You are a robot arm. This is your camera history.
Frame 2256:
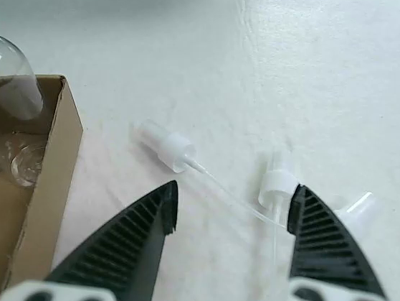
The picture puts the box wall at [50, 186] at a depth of 17.0 cm.
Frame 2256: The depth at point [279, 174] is 20.1 cm.
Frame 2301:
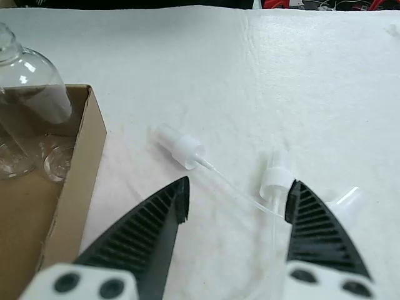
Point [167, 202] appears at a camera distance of 11.6 cm.
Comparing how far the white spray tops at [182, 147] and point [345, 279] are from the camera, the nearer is point [345, 279].
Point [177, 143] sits 20.5 cm from the camera.
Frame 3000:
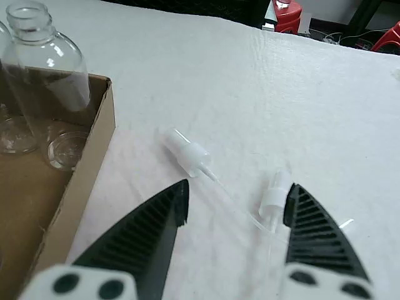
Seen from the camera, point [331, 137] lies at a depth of 27.6 cm.
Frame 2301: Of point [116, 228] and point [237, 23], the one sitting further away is point [237, 23].
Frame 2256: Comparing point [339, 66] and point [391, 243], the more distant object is point [339, 66].
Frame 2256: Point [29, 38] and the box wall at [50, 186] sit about 18.7 cm from each other.
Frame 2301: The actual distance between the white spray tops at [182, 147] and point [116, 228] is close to 11.3 cm.
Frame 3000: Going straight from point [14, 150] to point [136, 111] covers 10.0 cm.
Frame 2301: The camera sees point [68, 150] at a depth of 20.4 cm.
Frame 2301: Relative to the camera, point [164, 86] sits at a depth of 26.9 cm.
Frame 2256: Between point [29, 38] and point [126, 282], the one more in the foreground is point [126, 282].
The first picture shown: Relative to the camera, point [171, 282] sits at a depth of 17.6 cm.
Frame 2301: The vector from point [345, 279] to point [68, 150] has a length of 18.8 cm.
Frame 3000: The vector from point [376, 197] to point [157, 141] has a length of 19.0 cm.
